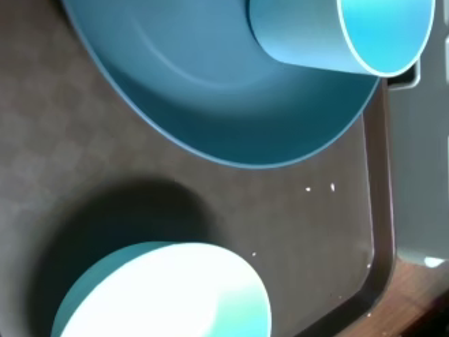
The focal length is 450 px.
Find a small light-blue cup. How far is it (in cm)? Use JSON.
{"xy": [340, 12], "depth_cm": 19.6}
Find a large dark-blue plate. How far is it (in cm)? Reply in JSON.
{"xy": [251, 111], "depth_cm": 27.2}
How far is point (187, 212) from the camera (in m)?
0.265
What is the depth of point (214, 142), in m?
0.233
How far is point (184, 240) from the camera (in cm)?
26.8
